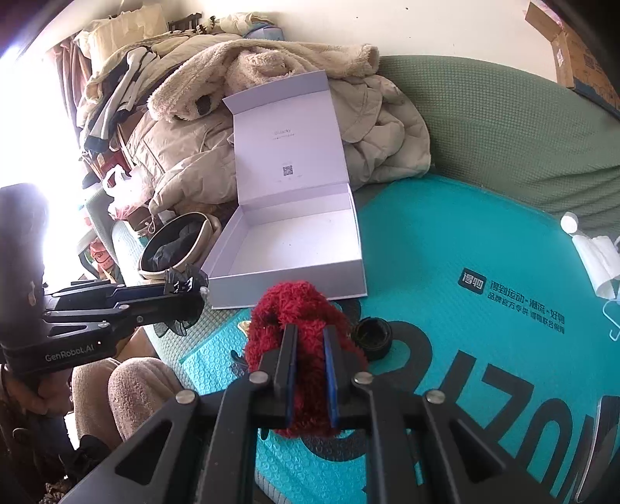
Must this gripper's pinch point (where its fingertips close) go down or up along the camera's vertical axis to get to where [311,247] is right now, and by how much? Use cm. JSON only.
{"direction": "up", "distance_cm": 7.0}

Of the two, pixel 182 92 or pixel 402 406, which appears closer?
pixel 402 406

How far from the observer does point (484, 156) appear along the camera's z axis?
41.5 centimetres

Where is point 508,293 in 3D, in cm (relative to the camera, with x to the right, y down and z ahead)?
(27.3, 3.4, 23.7)

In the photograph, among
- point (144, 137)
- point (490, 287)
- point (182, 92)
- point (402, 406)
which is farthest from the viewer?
point (144, 137)

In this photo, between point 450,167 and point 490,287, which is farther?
point 450,167

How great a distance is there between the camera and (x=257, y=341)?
0.466 feet

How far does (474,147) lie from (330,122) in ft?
1.185

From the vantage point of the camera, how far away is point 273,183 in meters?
0.444

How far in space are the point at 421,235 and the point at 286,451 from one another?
1.175 feet

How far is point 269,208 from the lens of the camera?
466 mm

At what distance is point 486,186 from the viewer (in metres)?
0.456

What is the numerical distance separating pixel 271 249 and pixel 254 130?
0.891 feet

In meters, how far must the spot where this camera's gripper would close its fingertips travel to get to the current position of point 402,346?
0.157

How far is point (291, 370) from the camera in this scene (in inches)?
3.28

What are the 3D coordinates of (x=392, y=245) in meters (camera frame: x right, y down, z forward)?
(0.133, -0.035, 0.356)

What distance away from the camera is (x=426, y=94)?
418 mm

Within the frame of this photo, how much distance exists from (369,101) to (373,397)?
0.621 meters

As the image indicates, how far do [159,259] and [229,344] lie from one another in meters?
0.230

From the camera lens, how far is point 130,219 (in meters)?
0.482

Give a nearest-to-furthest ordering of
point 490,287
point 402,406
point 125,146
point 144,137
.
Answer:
point 402,406
point 490,287
point 144,137
point 125,146

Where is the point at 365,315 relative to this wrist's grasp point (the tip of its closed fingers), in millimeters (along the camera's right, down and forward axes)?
(69, 20, 149)

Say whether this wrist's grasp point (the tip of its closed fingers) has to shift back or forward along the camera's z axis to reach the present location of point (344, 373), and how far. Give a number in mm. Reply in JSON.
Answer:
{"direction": "back", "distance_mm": 51}

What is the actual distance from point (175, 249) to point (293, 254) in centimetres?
21.5

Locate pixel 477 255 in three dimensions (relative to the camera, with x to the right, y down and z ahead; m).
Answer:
(0.261, -0.020, 0.299)

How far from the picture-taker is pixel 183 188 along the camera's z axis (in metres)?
0.423

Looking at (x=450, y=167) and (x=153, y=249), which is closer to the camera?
(x=153, y=249)
